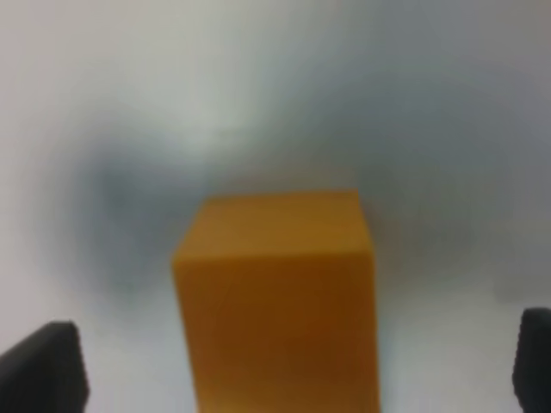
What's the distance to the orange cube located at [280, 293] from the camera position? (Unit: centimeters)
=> 11.9 centimeters
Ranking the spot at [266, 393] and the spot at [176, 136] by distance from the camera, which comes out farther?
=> The spot at [176, 136]
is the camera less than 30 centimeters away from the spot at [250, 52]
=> Yes
